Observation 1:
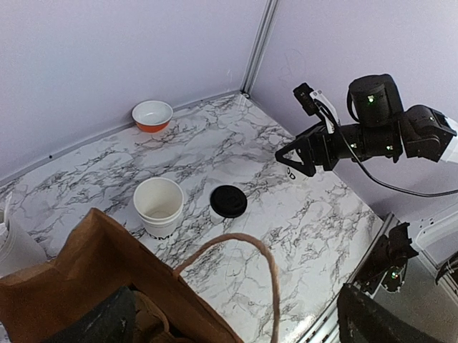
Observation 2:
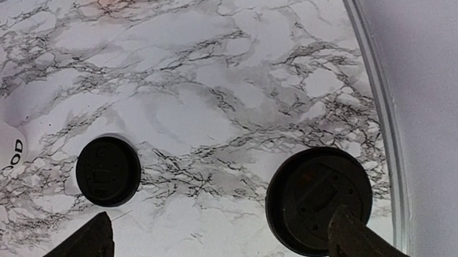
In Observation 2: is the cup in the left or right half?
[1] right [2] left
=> 2
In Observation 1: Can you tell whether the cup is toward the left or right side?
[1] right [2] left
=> 2
